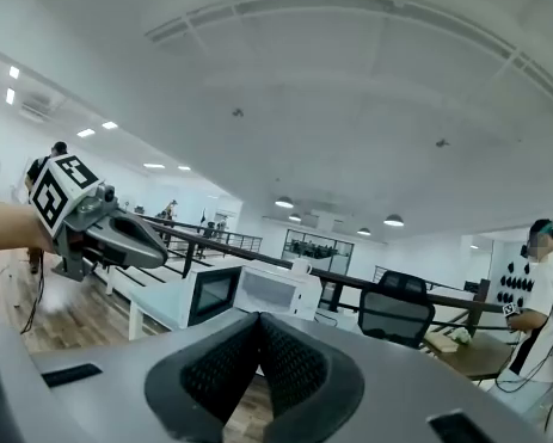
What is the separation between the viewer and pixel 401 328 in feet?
3.293

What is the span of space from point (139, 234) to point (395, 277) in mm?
1477

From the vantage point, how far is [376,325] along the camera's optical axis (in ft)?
3.593

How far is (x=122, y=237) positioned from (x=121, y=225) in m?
0.035

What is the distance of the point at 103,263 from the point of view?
0.184 m

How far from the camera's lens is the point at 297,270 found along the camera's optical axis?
99.8 centimetres

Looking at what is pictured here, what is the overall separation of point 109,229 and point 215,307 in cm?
78.0

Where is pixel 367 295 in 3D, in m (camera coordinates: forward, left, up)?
(1.214, -0.679, -0.543)

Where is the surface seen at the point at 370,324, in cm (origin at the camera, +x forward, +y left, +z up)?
(111.7, -68.6, -72.8)

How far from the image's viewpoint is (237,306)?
3.226 ft

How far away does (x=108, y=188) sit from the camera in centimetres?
19.4

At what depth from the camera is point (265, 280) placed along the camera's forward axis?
95.4 cm

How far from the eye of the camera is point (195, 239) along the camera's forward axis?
5.581 feet

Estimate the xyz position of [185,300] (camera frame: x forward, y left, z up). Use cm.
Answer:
(65.3, 37.2, -32.6)

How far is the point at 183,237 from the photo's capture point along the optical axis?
175.2cm
